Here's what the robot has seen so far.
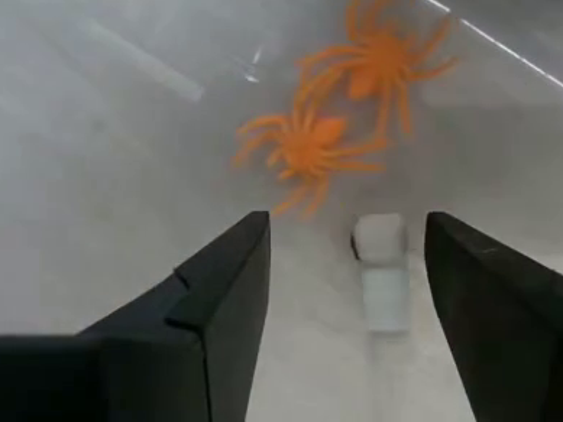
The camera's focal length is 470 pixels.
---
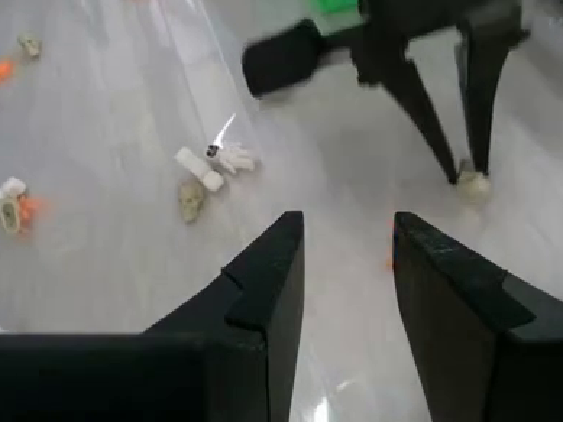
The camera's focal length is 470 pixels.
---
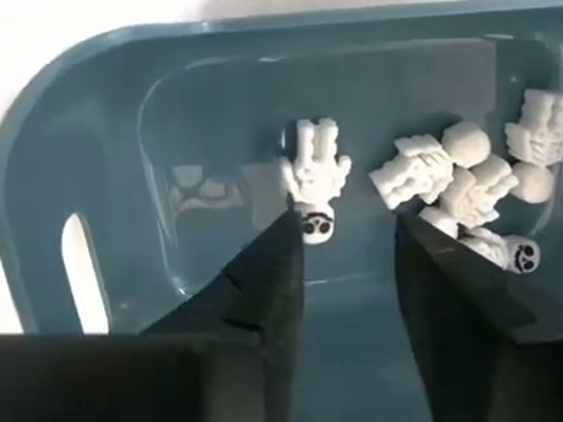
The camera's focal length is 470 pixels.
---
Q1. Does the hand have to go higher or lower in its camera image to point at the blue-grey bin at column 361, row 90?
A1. up

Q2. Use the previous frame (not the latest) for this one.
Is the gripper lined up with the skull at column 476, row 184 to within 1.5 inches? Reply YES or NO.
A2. NO

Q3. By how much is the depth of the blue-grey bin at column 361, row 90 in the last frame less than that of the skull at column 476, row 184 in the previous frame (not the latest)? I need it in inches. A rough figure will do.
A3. 5 inches

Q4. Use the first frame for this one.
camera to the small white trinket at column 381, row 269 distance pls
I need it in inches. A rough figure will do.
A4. 5 inches

